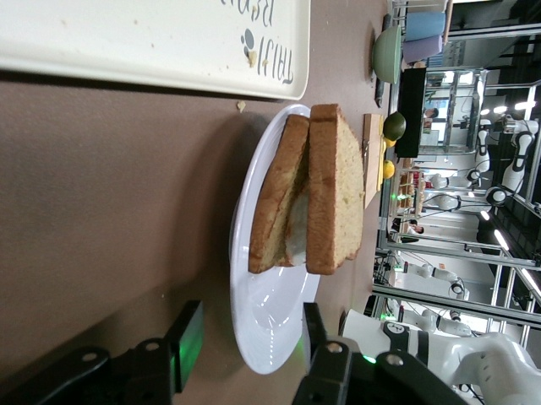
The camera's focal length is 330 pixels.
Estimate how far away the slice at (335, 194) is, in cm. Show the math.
Actual size ≈ 11.3 cm
Edge pixels: (334, 272), (338, 106)
Apparent size = √((338 − 334)² + (272 − 106)²) = 166 px
Depth = focal length × actual size ÷ apparent size = 330 × 11.3 ÷ 166 = 22.5 cm
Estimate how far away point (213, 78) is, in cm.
20.2
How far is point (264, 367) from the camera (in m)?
0.238
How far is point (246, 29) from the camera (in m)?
0.232
